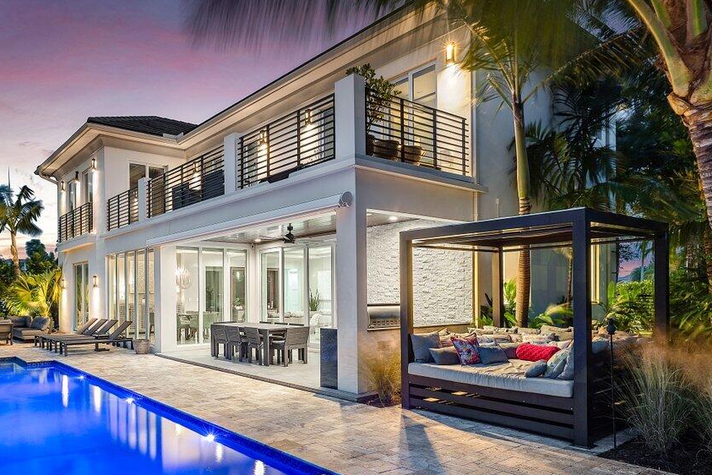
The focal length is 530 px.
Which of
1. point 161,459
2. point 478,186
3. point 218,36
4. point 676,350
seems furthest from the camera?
point 478,186

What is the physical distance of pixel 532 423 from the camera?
6.69 m

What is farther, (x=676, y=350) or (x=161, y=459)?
(x=676, y=350)

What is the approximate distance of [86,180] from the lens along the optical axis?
64.7 feet

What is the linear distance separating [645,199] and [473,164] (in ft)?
10.3

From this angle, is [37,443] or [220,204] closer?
[37,443]

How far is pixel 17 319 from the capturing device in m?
20.0

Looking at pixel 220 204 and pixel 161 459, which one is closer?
pixel 161 459

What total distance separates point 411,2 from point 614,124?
908 cm

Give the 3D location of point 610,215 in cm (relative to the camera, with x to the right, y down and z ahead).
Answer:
(296, -24, 682)

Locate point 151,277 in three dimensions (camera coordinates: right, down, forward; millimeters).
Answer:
(-6240, 1215, 15563)

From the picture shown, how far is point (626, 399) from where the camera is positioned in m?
6.72

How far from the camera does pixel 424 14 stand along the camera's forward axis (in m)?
6.37

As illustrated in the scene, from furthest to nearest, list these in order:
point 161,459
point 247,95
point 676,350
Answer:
point 247,95 → point 676,350 → point 161,459

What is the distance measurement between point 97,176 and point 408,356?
1463 cm

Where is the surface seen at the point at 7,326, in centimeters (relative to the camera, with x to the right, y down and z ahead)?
(-1267, 321, 1776)

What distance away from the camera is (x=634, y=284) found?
36.9ft

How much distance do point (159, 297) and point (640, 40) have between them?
40.5 ft

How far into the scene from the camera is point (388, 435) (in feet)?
21.3

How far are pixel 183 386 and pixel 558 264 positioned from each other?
8789 mm

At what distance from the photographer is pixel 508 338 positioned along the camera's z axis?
357 inches

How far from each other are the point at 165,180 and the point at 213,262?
2809mm

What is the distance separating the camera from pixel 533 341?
29.2 ft
